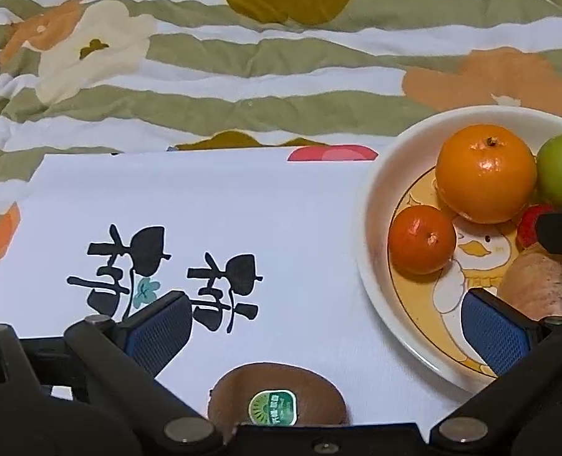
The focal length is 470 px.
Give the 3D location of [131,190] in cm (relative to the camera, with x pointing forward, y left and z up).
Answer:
(33.1, 11.0, 2.6)

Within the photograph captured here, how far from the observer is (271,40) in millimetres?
730

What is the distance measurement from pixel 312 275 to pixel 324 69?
47.7cm

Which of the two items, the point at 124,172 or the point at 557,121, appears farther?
the point at 124,172

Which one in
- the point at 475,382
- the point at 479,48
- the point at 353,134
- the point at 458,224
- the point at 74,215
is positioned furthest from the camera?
the point at 479,48

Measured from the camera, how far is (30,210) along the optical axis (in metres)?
0.333

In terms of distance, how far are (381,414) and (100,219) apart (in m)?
0.228

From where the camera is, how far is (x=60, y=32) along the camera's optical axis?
32.73 inches

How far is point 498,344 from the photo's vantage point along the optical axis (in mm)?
113

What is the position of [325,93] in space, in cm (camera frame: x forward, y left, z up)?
(63.2, -6.1, 18.8)

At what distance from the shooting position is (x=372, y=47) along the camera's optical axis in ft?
2.244

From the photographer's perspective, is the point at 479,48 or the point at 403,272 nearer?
the point at 403,272

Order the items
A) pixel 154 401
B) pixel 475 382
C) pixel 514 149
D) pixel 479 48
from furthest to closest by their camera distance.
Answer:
pixel 479 48
pixel 514 149
pixel 475 382
pixel 154 401

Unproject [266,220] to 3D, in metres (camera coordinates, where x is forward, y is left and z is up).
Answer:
(0.301, 0.009, 0.005)

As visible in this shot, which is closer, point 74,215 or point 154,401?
point 154,401

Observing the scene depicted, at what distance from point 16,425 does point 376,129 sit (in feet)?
1.860

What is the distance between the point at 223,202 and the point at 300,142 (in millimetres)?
308

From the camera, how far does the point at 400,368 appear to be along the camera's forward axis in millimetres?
233

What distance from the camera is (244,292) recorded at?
272 mm

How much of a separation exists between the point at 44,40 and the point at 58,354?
953 millimetres

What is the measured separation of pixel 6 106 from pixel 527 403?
0.915 metres

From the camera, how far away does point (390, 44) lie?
2.221 ft

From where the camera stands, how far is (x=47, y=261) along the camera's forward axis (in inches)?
11.89
